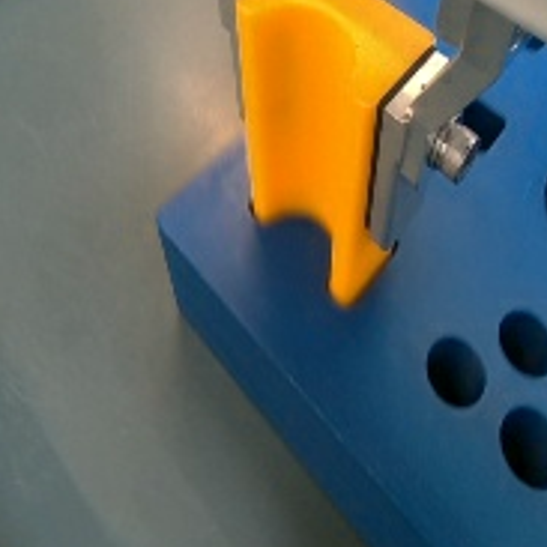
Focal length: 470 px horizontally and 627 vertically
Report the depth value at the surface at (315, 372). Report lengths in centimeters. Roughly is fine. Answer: 15 centimeters
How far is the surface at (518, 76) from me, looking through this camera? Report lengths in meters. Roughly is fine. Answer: 0.20 meters
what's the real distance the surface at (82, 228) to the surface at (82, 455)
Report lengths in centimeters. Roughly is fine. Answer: 9 centimeters
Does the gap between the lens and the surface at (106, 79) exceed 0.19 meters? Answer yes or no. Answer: Yes
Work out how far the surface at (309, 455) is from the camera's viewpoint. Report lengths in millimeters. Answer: 167 millimeters
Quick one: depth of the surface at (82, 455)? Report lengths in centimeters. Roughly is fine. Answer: 19 centimeters
